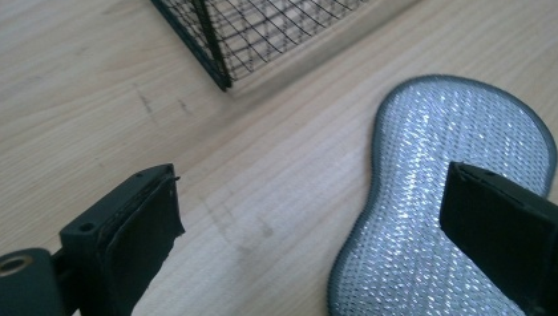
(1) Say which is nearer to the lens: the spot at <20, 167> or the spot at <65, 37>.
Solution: spot at <20, 167>
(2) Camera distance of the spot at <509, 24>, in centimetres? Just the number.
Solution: 20.9
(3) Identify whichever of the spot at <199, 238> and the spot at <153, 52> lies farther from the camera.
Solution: spot at <153, 52>
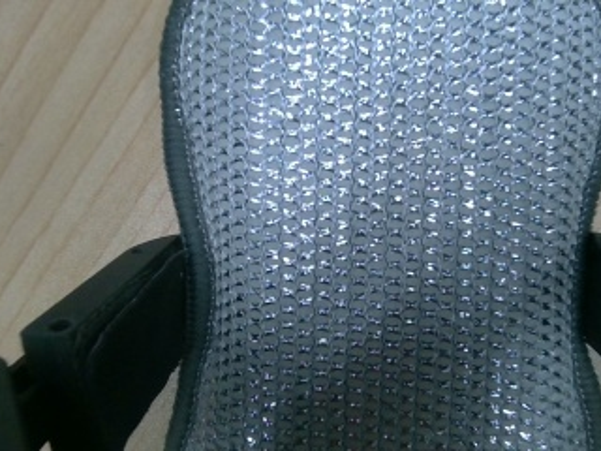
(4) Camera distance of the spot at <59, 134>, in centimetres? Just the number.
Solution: 10.4
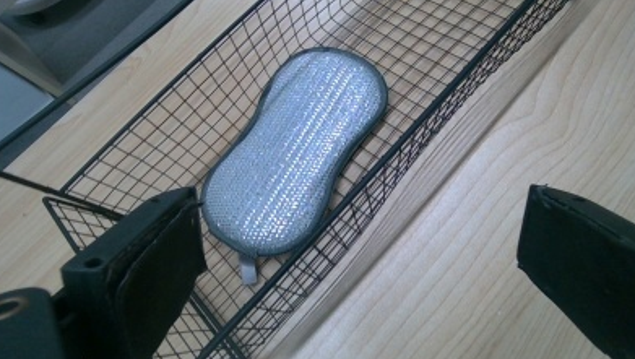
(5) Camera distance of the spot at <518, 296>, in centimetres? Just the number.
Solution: 20.6
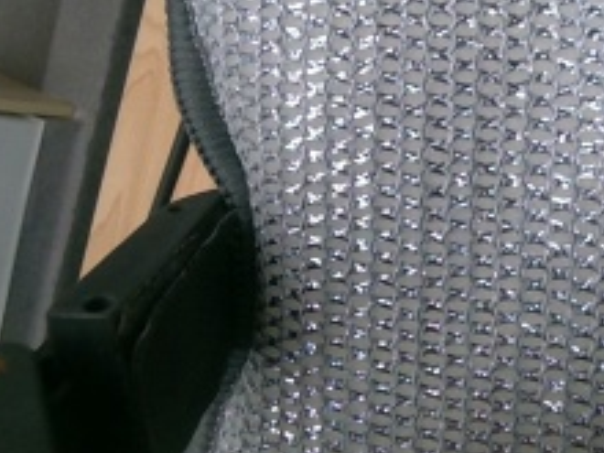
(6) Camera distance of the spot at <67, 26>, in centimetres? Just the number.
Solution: 137.0
